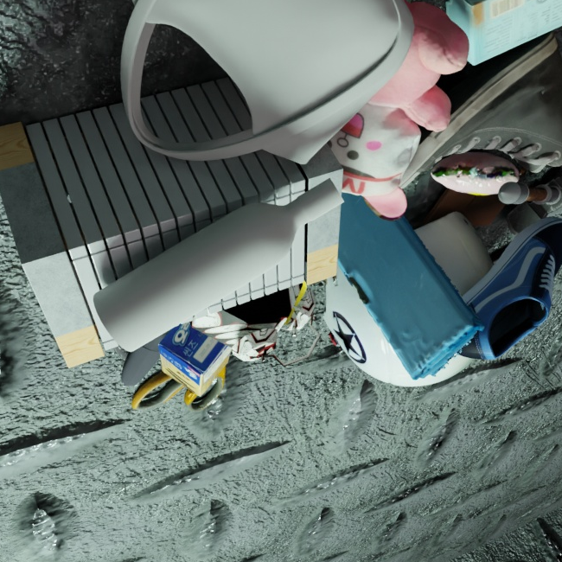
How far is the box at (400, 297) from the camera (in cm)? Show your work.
Opposite edges: (344, 196), (451, 358)
Physical span ≈ 20.7 cm
Apparent span = √((451 - 344)² + (358 - 196)²) = 194 px
Focal length ≈ 790 px
Distance from the camera = focal length × physical span / apparent span = 790 × 20.7 / 194 = 84.3 cm
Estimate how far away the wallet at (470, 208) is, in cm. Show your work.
Opposite edges: (420, 224), (505, 206)
Physical span ≈ 11.2 cm
Apparent span = √((505 - 420)² + (224 - 206)²) = 87 px
Distance from the camera = focal length × physical span / apparent span = 790 × 11.2 / 87 = 101.7 cm
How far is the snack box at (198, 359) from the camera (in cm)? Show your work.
Opposite edges: (162, 338), (218, 376)
Physical span ≈ 7.3 cm
Apparent span = √((218 - 162)² + (376 - 338)²) = 68 px
Distance from the camera = focal length × physical span / apparent span = 790 × 7.3 / 68 = 84.8 cm
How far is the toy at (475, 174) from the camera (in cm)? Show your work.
Opposite edges: (431, 174), (519, 174)
Physical span ≈ 10.5 cm
Apparent span = 519 - 431 = 88 px
Distance from the camera = focal length × physical span / apparent span = 790 × 10.5 / 88 = 94.3 cm
